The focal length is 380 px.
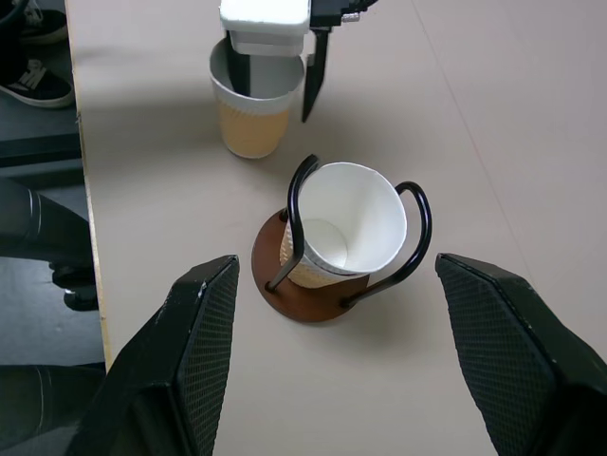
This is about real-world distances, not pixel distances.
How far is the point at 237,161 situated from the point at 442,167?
0.211m

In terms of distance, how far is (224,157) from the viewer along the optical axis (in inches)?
13.49

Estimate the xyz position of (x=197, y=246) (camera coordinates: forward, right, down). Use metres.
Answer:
(0.311, -0.084, 0.015)

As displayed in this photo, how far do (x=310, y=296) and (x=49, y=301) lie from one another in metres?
0.903

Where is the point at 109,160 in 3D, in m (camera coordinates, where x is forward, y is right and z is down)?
(0.319, -0.163, -0.058)

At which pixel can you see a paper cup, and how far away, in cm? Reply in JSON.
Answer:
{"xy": [251, 113], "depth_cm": 28.2}

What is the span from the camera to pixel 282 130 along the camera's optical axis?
326 mm

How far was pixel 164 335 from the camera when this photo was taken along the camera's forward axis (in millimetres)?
66

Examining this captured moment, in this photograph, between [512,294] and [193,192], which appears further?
[193,192]

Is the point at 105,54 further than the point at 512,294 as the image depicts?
Yes

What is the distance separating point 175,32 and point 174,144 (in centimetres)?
12.8

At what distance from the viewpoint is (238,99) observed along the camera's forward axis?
0.269 metres

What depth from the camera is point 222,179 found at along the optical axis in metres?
0.335

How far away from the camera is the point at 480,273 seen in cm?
8.3

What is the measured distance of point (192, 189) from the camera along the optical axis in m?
0.326

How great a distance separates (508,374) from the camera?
0.070 metres

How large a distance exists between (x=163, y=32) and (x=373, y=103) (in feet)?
0.736

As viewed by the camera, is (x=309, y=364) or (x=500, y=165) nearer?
(x=309, y=364)
